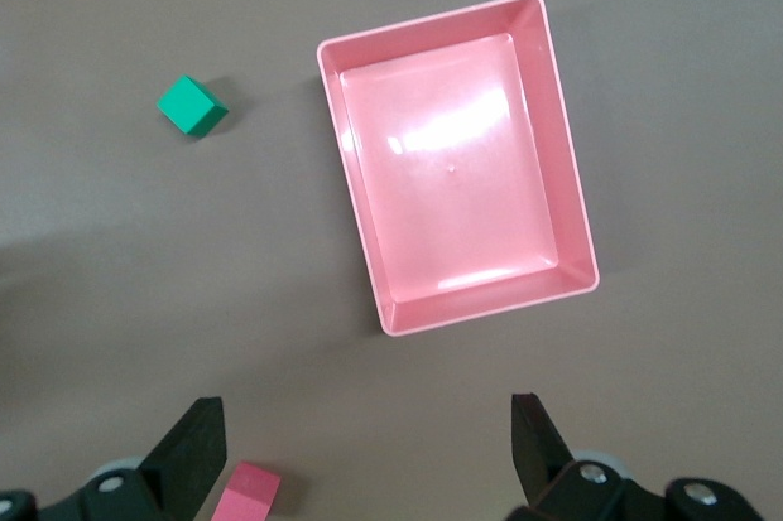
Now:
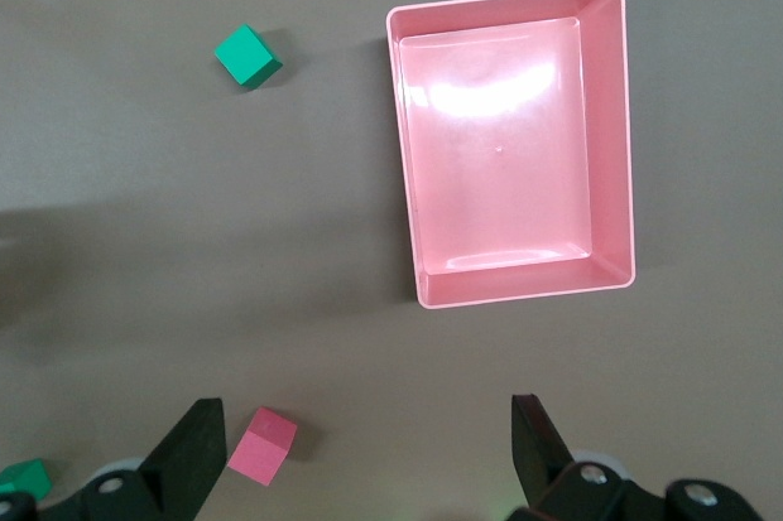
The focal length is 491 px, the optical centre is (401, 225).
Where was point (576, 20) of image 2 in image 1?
[509, 36]
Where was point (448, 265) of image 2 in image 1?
[414, 291]
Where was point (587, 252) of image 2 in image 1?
[554, 262]
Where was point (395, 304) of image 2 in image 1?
[364, 336]
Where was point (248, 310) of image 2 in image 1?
[217, 361]
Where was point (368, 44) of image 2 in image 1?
[310, 82]
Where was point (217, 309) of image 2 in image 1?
[186, 363]
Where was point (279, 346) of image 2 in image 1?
[253, 394]
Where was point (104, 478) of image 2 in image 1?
on the gripper
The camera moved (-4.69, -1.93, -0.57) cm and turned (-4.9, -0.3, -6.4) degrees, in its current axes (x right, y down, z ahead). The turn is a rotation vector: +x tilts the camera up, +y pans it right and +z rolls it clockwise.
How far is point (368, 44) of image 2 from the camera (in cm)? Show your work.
Match in image 1: (310, 82)
Lens distortion: small
With the camera's turn undone = (310, 82) rotated by (4.9, 0.3, 6.4) degrees = (329, 26)
Disparity in x = 329 - 368 = -39 px
Pixels from centre = 329 - 401 = -72 px
Depth = (focal length * move right - pixels from centre * move ahead) / disparity = (491 * (-4.69) - (-72) * (-0.57)) / (-39) = (-2302.79 - 41.04) / (-39) = -2343.83 / (-39) = 60.1 cm
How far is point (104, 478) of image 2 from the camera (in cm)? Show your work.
Match in image 1: it moves with the camera, so can't triangulate
Depth by eye: about 10.4 cm
